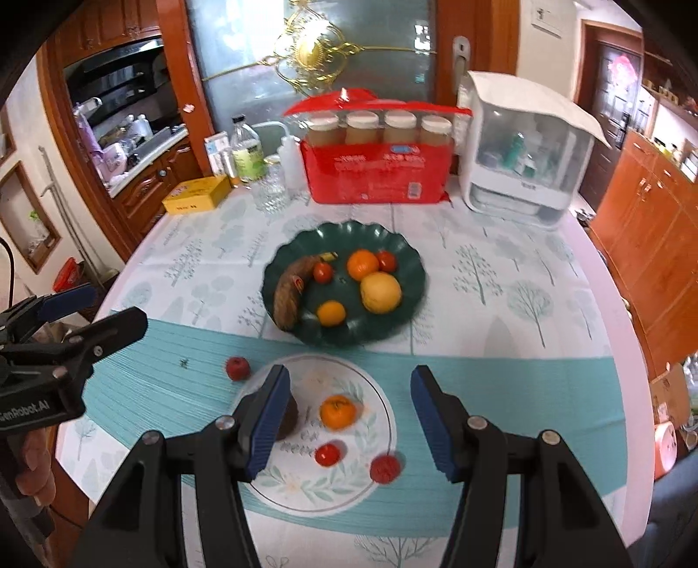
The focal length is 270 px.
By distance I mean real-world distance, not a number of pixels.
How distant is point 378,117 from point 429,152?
11.2cm

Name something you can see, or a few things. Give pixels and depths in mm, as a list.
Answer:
- green plate (392,328): 333 mm
- browned banana (290,286): 355 mm
- tablecloth (502,279): 395 mm
- white plate (279,485): 242 mm
- red fruit (238,368): 306 mm
- cherry tomato (328,454): 247 mm

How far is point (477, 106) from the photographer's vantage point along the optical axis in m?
0.337

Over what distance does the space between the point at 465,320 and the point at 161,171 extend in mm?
1788

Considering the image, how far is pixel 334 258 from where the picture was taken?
418mm

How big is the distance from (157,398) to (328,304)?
0.981ft

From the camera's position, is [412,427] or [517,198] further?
[517,198]

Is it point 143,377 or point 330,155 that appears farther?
point 330,155

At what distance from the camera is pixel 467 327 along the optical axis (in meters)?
0.350

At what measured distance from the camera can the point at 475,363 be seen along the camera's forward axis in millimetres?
317

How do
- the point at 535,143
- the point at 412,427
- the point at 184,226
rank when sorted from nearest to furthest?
the point at 412,427 → the point at 535,143 → the point at 184,226

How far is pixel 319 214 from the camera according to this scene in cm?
52.3

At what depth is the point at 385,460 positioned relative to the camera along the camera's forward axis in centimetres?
23.7

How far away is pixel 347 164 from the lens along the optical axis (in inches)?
17.55

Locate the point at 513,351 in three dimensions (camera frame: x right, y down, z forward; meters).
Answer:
(0.230, 0.072, 0.320)

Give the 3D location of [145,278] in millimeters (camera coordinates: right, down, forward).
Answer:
(-449, -48, 456)

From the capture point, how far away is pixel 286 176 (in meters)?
0.558

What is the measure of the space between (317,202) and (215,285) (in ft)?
0.903
